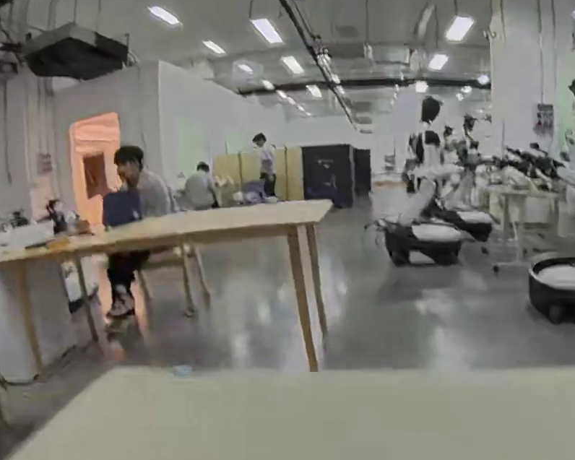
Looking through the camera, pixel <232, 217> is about 195.5 cm away.
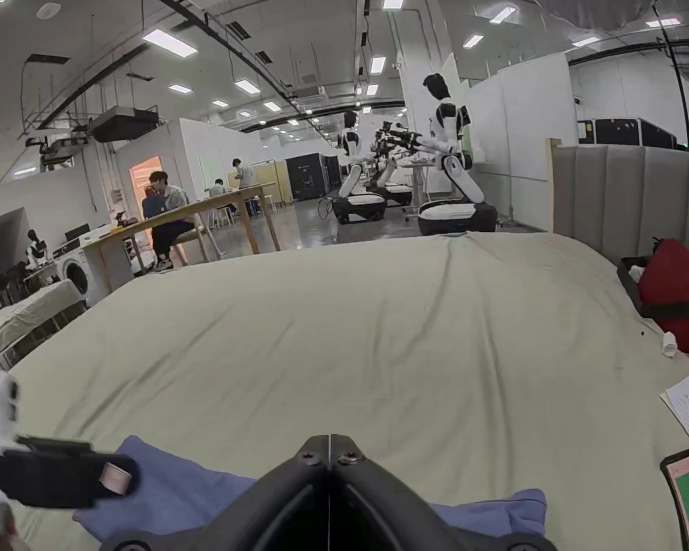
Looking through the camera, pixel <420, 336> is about 44.4 cm away.
